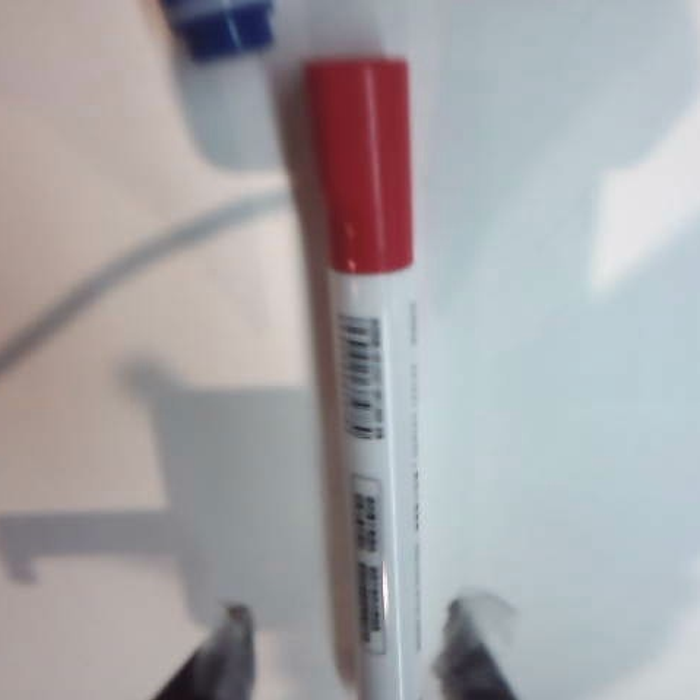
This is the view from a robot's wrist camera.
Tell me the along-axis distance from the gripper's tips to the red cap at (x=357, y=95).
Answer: Roughly 1.5 in.
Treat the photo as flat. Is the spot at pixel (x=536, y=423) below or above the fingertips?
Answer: Above.
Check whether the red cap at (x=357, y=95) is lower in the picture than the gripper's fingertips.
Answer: No.
